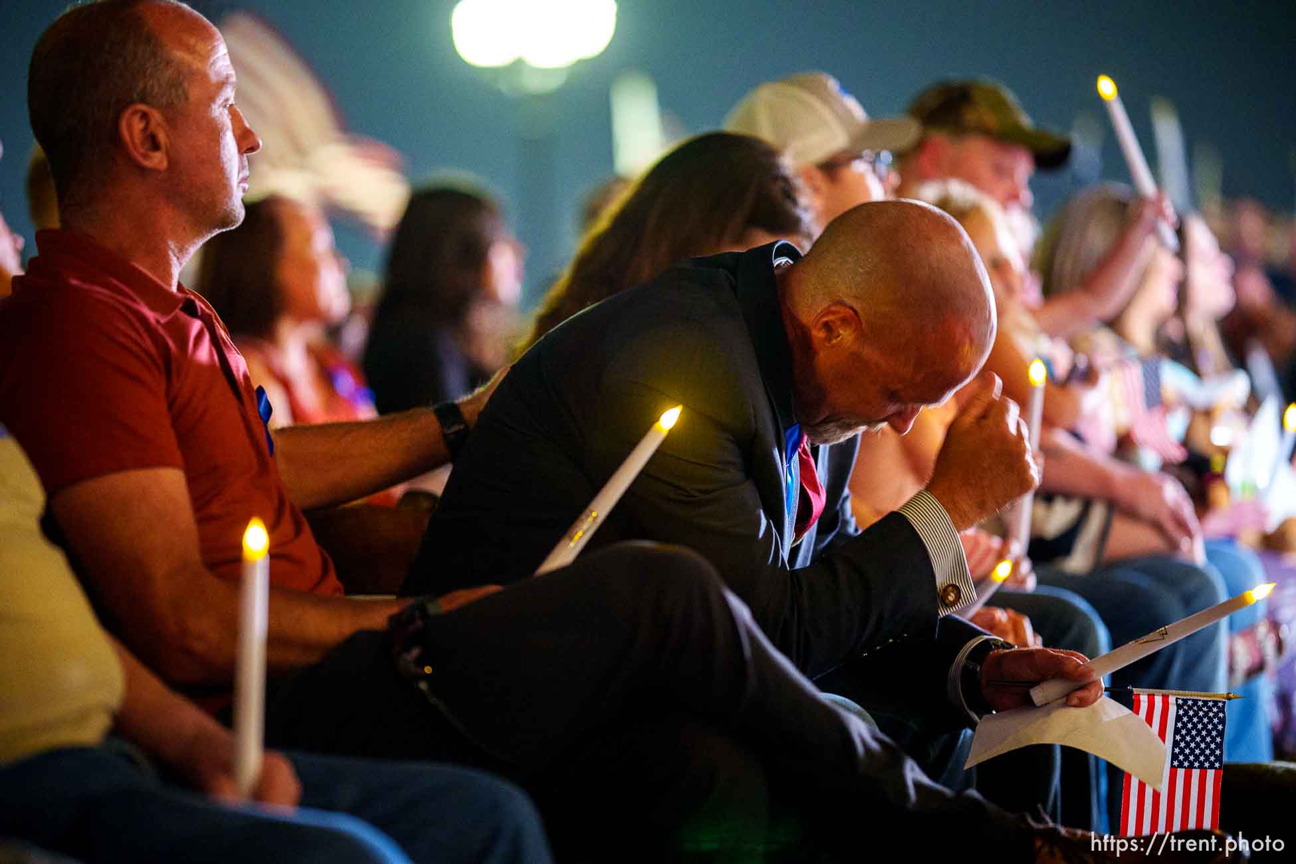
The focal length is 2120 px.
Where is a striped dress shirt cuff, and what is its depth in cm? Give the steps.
Position in the image: (941, 552)
Edge pixels: (919, 491), (962, 608)
Apparent span = √((962 - 919)² + (608 - 491)²) = 125 px
True span ≈ 11.3 cm
Distance = focal length × true span / apparent span = 2120 × 11.3 / 125 = 191.6 cm
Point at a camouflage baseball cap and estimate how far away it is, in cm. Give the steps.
Position in the image: (987, 117)
Edge pixels: (919, 94), (1069, 149)
Apparent span = √((1069 - 919)² + (149 - 94)²) = 160 px
True span ≈ 25.1 cm
Distance = focal length × true span / apparent span = 2120 × 25.1 / 160 = 332.6 cm
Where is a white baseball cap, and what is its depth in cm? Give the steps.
Position in the image: (815, 119)
Edge pixels: (735, 106), (919, 135)
Apparent span = √((919 - 735)² + (135 - 106)²) = 186 px
True span ≈ 24.7 cm
Distance = focal length × true span / apparent span = 2120 × 24.7 / 186 = 281.5 cm
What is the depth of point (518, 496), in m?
1.925
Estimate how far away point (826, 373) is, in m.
1.978
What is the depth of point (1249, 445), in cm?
309.5
